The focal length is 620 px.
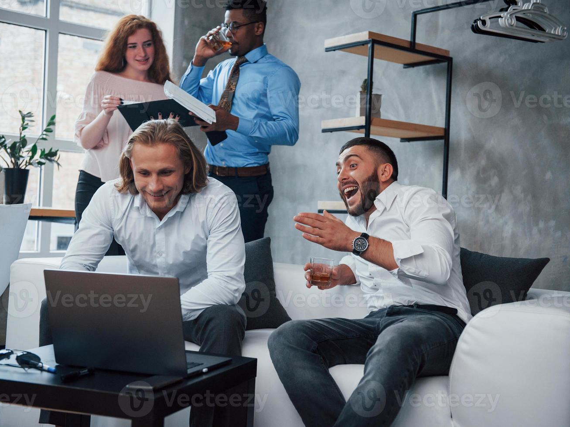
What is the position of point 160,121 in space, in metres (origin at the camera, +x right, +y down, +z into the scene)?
(-0.41, -0.30, 2.03)

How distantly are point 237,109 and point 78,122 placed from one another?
718 millimetres

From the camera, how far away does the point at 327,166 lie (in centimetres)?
421

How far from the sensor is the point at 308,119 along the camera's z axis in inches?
171

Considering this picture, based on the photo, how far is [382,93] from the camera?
389 centimetres

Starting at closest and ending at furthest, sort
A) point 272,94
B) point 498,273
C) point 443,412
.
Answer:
point 443,412 → point 498,273 → point 272,94

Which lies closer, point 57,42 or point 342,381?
point 342,381

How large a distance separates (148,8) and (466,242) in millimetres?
2837

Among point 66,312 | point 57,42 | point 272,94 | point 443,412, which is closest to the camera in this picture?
point 66,312

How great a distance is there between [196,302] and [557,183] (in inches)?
80.3

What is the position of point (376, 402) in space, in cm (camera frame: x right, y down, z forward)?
(22, 45, 149)

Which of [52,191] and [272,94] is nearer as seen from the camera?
[272,94]

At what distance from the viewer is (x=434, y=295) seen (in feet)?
6.30

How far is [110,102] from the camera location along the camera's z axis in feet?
8.46

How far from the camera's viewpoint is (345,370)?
5.83 feet

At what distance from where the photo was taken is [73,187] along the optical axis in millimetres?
4398

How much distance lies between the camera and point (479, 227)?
333 centimetres

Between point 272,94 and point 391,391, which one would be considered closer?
point 391,391

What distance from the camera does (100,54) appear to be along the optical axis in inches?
109

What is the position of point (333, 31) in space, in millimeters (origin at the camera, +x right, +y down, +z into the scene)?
(324, -1217, 4170)

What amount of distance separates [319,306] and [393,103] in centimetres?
189

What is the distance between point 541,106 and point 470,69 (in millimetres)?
466

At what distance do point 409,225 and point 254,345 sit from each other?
0.62 meters
